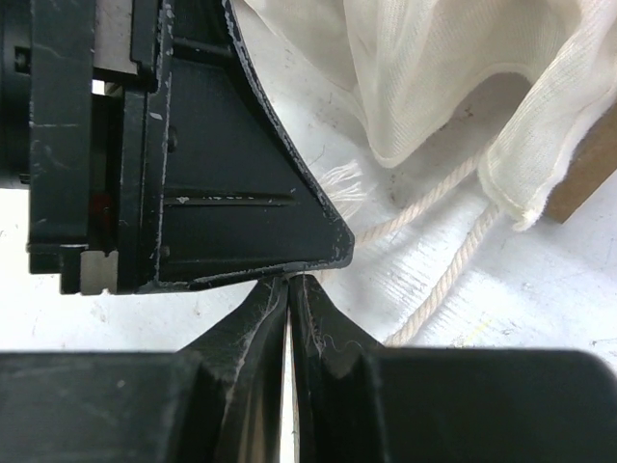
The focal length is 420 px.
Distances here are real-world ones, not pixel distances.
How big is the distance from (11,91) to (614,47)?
14.0 centimetres

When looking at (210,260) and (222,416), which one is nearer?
(222,416)

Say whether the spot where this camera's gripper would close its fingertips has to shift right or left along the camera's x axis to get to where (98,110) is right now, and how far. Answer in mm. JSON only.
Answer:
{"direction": "left", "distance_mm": 41}

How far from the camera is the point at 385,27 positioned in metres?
0.134

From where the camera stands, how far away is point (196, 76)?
0.357ft

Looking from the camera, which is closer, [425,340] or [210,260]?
[210,260]

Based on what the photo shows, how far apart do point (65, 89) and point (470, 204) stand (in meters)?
0.198

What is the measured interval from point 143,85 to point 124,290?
4.7cm

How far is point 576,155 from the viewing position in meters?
0.150

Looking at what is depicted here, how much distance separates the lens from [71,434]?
30 mm

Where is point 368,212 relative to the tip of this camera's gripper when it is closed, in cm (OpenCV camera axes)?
(4.1, -2.9, 8.9)

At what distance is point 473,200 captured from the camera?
0.736ft

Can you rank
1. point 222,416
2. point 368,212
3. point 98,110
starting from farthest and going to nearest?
1. point 368,212
2. point 98,110
3. point 222,416

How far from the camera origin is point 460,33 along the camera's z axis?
0.133 meters

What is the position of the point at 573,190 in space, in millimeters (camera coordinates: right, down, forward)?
(107, -17, 171)

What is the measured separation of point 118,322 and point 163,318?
0.034 metres

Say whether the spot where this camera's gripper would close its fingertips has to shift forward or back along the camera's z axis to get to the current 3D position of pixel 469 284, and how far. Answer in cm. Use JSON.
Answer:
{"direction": "forward", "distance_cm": 6.4}

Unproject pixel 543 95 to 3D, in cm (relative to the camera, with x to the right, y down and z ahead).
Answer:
(6.3, -3.7, 11.4)

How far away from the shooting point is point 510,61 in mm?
144

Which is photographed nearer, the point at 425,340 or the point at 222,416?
the point at 222,416

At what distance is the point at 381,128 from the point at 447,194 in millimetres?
84

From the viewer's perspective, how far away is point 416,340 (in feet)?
0.698

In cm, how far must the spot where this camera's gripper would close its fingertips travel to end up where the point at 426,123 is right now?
8.1

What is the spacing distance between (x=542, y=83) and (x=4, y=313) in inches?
13.67

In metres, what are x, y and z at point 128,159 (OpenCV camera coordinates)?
(-0.040, -0.016, 0.091)

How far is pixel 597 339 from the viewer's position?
19.2 centimetres

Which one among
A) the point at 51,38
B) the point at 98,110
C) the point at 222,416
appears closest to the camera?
the point at 222,416
